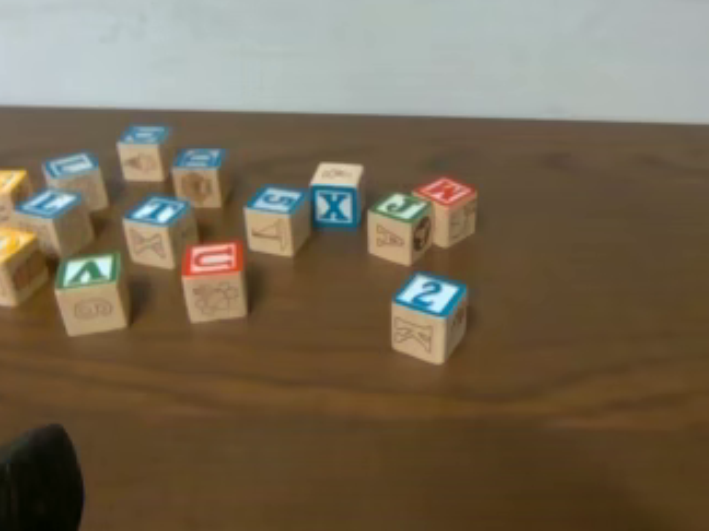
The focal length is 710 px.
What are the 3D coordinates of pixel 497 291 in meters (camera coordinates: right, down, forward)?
(0.083, 0.015, 0.403)

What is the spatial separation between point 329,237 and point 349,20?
0.717 ft

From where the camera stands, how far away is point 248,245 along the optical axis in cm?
44.4

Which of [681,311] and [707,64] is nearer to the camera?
[681,311]

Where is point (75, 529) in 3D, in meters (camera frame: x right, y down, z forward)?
(-0.036, 0.034, 0.098)

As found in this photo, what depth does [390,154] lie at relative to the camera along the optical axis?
0.55 meters

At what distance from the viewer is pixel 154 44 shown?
0.60 metres

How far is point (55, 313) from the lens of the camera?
401 mm

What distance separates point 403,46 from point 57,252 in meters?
0.31

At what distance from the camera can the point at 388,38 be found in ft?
1.90

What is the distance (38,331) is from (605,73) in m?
0.46

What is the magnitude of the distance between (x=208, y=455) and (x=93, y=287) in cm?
11.3

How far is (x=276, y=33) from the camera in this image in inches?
23.11

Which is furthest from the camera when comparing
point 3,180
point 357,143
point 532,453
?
point 357,143

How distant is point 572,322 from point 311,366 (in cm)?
14.1

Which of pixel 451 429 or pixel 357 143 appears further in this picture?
pixel 357 143

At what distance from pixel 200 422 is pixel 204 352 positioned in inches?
1.88

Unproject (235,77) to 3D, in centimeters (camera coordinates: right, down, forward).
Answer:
(-10.1, -16.2, 61.3)

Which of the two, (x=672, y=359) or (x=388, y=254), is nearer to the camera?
(x=672, y=359)

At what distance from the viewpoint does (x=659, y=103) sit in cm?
58.3

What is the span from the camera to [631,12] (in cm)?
54.4

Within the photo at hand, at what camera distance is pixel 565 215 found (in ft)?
1.54

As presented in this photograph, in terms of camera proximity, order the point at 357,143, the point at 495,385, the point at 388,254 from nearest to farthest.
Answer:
the point at 495,385 → the point at 388,254 → the point at 357,143
